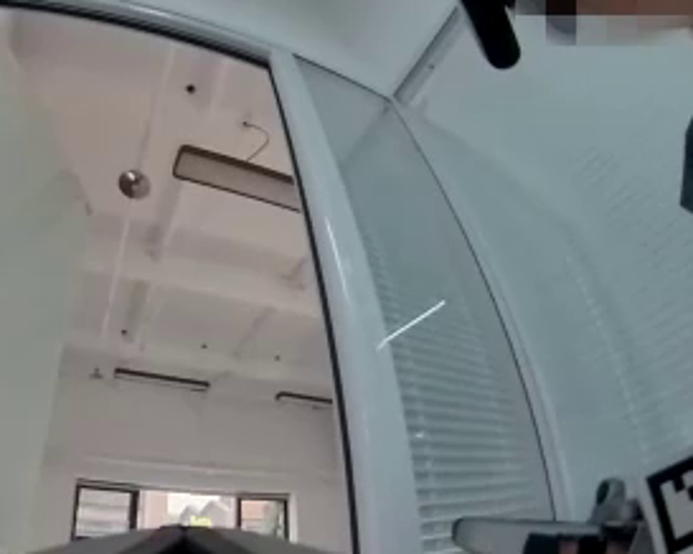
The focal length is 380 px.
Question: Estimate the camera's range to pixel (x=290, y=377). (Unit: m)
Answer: 5.102 m

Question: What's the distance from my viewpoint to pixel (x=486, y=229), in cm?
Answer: 100.0 cm

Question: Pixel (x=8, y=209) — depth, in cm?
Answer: 80.4 cm

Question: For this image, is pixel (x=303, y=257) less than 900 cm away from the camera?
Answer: yes

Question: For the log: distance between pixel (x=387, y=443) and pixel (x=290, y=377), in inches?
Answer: 190.0 in

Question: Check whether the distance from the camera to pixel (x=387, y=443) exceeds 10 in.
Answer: yes

